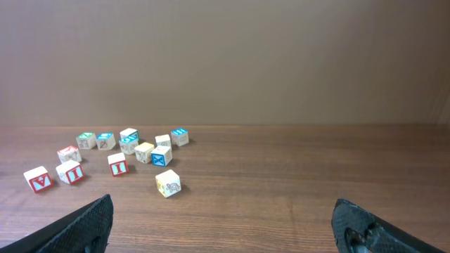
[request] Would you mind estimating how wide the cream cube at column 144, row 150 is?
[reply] Approximately 3.6 cm
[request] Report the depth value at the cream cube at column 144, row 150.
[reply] Approximately 46.8 cm
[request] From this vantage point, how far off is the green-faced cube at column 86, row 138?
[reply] Approximately 52.9 cm
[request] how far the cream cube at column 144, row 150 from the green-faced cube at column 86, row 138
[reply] Approximately 16.9 cm
